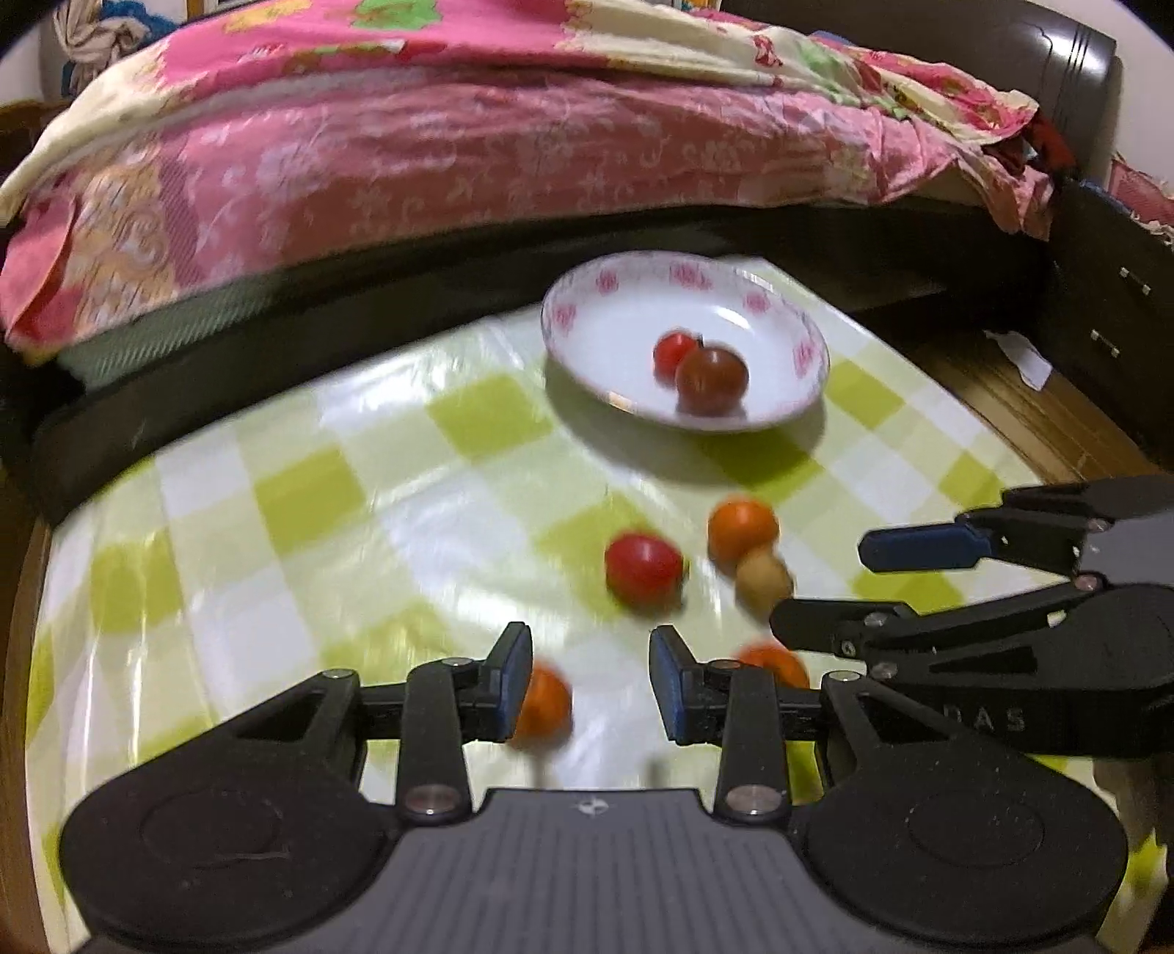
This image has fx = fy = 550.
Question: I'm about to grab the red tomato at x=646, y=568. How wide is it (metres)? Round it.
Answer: The red tomato at x=646, y=568 is approximately 0.03 m in width.

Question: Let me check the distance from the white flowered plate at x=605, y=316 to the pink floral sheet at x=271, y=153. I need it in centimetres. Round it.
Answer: The 3D distance between the white flowered plate at x=605, y=316 and the pink floral sheet at x=271, y=153 comes to 25 cm.

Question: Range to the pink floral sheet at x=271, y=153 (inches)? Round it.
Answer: The distance between the lens and the pink floral sheet at x=271, y=153 is 9 in.

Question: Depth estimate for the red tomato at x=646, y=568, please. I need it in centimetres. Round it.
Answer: The distance between the lens and the red tomato at x=646, y=568 is 23 cm.

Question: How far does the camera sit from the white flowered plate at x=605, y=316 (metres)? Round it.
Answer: Seen from the camera, the white flowered plate at x=605, y=316 lies at a depth of 0.36 m.

